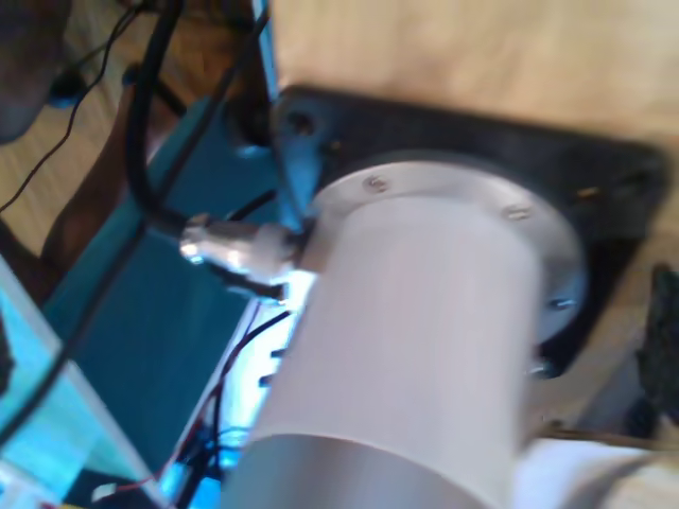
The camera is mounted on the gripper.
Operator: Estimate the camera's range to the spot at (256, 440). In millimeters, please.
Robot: Somewhere near 197 millimeters.
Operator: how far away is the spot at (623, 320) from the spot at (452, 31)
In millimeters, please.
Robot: Just about 152 millimeters.
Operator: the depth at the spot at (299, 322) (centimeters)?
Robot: 22.6 centimeters, roughly.
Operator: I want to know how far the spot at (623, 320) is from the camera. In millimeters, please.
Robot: Close to 279 millimeters.
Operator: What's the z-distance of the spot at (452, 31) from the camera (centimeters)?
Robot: Depth: 20.1 centimeters.
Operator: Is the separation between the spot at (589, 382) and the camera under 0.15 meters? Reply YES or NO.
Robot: NO
